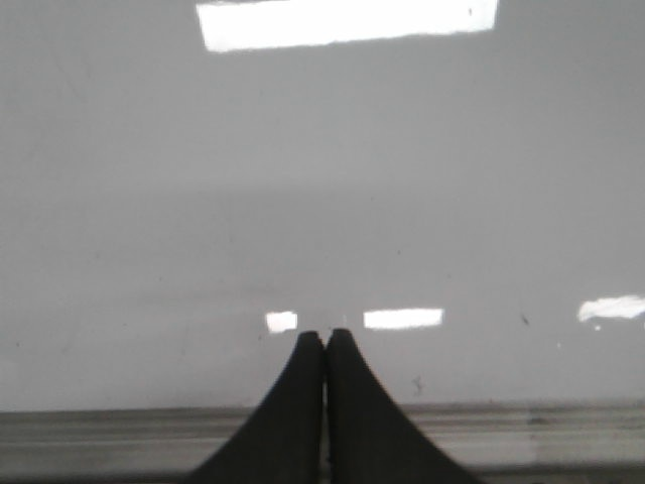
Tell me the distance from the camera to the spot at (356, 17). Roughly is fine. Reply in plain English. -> The camera is separated from the spot at (356, 17) by 0.17 m.
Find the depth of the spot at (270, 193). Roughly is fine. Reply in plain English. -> The distance between the lens and the spot at (270, 193) is 0.17 m.
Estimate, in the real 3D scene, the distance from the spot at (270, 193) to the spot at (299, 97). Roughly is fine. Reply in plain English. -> In the real scene, the spot at (270, 193) and the spot at (299, 97) are separated by 0.03 m, point to point.
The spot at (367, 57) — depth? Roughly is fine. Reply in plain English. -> In camera coordinates, the spot at (367, 57) has a depth of 0.17 m.
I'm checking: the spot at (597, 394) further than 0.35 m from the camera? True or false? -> false
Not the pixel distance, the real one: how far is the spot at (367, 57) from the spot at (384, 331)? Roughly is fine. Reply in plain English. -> distance from the spot at (367, 57) to the spot at (384, 331) is roughly 0.09 m
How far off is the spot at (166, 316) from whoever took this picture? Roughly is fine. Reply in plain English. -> The distance from the camera to the spot at (166, 316) is 0.17 m.
